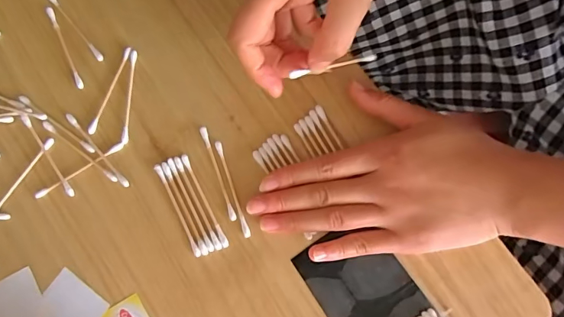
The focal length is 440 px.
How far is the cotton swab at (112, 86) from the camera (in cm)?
32.5
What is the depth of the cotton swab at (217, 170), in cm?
31.0
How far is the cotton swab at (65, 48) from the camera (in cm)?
33.4
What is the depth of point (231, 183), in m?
0.306
